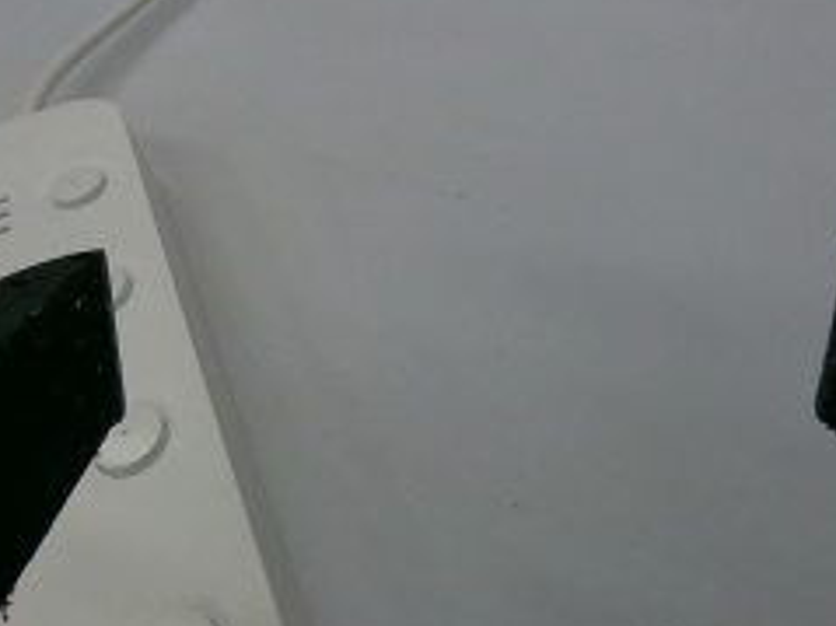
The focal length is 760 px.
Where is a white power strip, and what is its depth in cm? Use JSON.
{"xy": [148, 571], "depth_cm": 12.3}
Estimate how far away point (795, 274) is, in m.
0.19
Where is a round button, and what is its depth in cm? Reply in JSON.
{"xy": [131, 445], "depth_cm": 13.8}
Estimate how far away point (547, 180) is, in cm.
22.5
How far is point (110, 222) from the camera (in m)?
0.19
